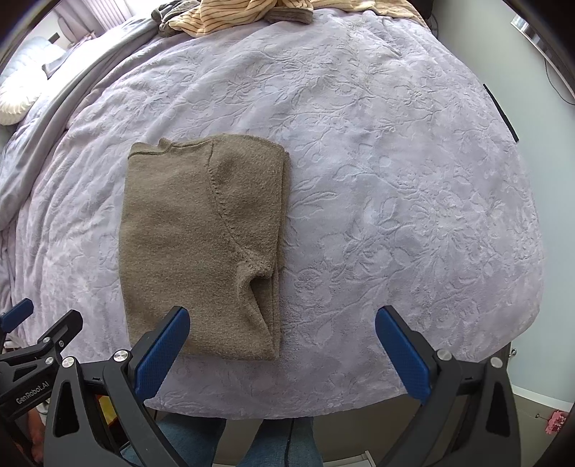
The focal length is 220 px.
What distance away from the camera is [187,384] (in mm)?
231

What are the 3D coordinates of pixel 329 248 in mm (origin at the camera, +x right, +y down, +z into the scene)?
(56, 5, 256)

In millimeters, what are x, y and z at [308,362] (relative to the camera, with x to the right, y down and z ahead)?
(30, 137, 231)

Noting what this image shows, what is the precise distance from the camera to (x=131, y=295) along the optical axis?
0.220 metres

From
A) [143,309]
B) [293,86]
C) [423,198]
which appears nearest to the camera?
[143,309]

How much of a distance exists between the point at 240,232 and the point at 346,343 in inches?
6.91

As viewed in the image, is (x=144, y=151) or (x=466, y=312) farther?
(x=144, y=151)

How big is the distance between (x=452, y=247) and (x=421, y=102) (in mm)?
282

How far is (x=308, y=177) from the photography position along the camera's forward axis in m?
0.276

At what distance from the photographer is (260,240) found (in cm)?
22.7

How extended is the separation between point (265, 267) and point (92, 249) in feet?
1.027

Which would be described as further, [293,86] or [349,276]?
[293,86]

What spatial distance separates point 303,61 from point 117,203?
424mm

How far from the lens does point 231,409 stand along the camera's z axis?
0.231 meters

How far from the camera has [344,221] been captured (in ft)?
0.862

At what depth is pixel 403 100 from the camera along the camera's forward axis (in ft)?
0.981

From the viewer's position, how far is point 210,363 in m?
0.234
